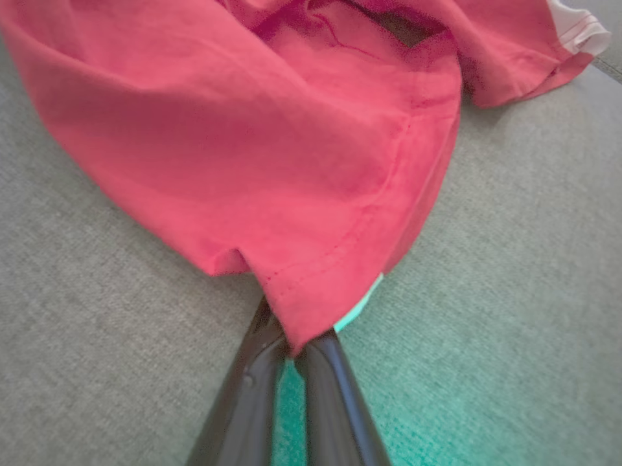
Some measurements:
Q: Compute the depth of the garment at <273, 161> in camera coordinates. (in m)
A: 0.102 m.
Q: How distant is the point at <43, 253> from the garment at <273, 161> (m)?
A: 0.074 m.
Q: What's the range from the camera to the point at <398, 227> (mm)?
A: 102 mm.
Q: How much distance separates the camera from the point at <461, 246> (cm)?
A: 11.9 cm.
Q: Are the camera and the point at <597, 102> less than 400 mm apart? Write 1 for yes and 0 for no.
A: 1
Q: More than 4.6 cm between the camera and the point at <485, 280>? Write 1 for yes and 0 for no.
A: 1
